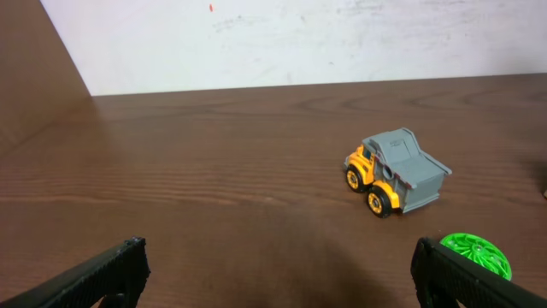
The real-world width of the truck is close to 8.9 centimetres.
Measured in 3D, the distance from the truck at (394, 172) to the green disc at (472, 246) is 8.7 centimetres.
